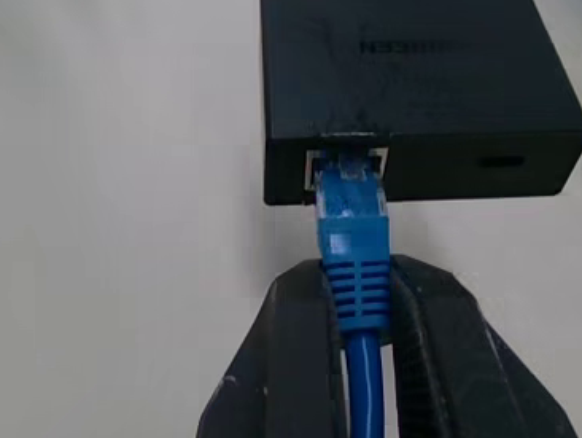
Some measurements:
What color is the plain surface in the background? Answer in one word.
White

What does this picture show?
A black gripper holds the blue plug of a network cable at a port on a black box, against a plain pale surface.

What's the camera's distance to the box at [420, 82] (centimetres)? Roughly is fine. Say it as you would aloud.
eleven centimetres

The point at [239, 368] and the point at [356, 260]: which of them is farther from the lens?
the point at [356, 260]

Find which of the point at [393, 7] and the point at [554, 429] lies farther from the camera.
the point at [393, 7]

